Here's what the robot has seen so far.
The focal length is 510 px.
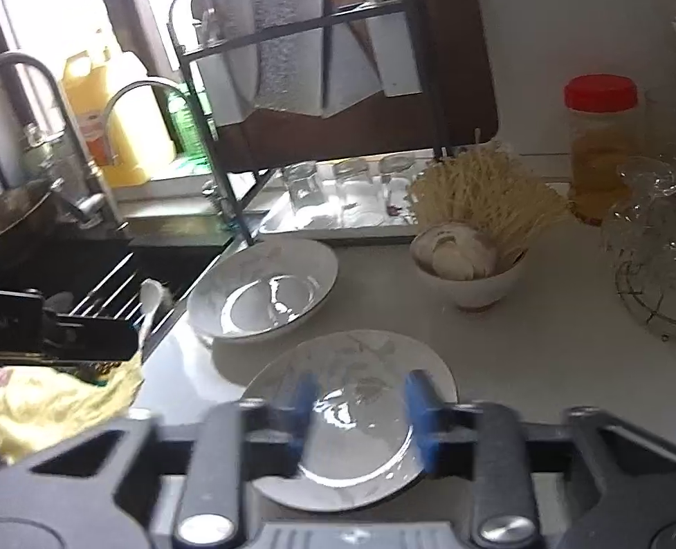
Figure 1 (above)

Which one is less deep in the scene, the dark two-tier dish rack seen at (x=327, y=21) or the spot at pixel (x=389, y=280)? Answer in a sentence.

Between the dark two-tier dish rack seen at (x=327, y=21) and the spot at pixel (x=389, y=280), the lens is nearest to the dark two-tier dish rack seen at (x=327, y=21).

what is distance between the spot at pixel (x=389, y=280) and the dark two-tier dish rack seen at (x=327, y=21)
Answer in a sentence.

The distance separating the spot at pixel (x=389, y=280) and the dark two-tier dish rack seen at (x=327, y=21) is roughly 29.9 cm.

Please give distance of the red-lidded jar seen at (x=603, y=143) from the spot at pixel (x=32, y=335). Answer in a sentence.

As the crow flies, the red-lidded jar seen at (x=603, y=143) to the spot at pixel (x=32, y=335) is 58.0 cm.

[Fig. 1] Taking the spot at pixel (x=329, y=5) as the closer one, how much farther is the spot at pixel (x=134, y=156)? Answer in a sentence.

Measured from the camera, the spot at pixel (x=134, y=156) sits behind the spot at pixel (x=329, y=5) by 44.4 cm.

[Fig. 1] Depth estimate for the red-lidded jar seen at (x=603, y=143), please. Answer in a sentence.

The distance from the camera to the red-lidded jar seen at (x=603, y=143) is 52.4 cm.

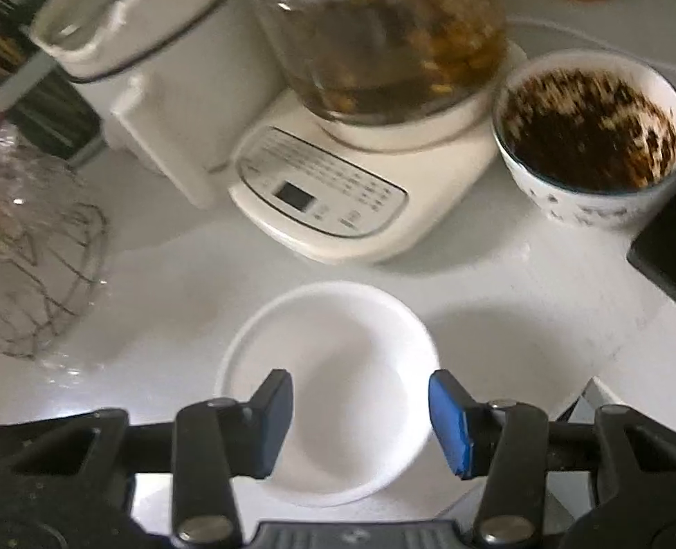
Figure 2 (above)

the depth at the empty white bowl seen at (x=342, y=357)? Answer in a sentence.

From the viewpoint of this photo, the empty white bowl seen at (x=342, y=357) is 30.2 cm away.

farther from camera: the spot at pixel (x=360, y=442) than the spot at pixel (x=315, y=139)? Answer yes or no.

No.

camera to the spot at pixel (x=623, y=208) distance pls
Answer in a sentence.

The camera's distance to the spot at pixel (x=623, y=208) comes out to 24.1 cm.

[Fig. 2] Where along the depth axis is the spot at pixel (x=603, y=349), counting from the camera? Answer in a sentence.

The camera depth at the spot at pixel (x=603, y=349) is 26.0 cm.

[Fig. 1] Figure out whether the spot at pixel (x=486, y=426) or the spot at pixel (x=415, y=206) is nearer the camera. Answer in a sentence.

Looking at the spot at pixel (x=415, y=206) and the spot at pixel (x=486, y=426), what sits nearer the lens is the spot at pixel (x=486, y=426).

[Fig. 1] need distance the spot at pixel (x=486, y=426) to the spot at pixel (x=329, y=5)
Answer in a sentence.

The estimated distance from the spot at pixel (x=329, y=5) to the spot at pixel (x=486, y=426) is 51.9 cm.

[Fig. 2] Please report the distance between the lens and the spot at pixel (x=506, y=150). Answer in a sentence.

The spot at pixel (x=506, y=150) sits 26.2 cm from the camera.

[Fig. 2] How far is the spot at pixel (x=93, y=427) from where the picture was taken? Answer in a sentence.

The camera depth at the spot at pixel (x=93, y=427) is 8.3 cm.

